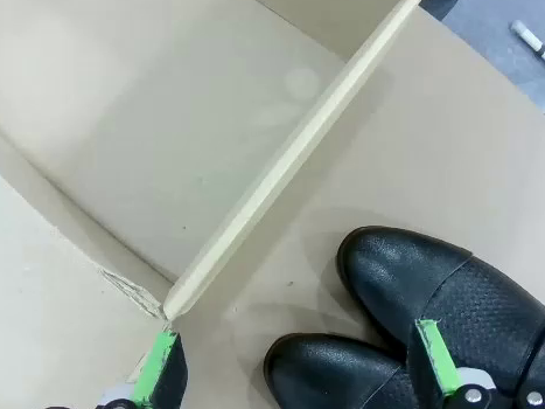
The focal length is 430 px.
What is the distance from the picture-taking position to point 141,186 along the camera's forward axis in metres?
0.264

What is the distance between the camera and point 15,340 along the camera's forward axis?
24.6cm

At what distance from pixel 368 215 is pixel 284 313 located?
0.266 feet

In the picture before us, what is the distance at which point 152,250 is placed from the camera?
10.19 inches

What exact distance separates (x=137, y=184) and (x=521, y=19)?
62.31 inches

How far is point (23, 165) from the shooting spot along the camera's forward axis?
0.240 metres

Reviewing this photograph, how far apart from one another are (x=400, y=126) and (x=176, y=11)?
0.178 metres

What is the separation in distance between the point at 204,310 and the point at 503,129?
9.67 inches

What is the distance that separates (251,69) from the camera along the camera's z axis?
0.277 m

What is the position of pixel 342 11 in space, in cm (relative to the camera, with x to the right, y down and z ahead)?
(4.3, -11.6, 23.6)

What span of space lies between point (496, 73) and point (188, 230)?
0.841ft

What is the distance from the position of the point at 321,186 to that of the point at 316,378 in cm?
11.7

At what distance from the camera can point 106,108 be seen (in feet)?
0.885

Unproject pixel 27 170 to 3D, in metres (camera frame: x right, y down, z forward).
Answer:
(-0.153, -0.022, 0.236)

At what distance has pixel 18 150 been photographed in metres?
0.263

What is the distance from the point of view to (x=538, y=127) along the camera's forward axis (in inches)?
11.10

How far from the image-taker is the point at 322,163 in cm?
27.2

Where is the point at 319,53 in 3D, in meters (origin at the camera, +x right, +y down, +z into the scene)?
(0.033, -0.104, 0.281)
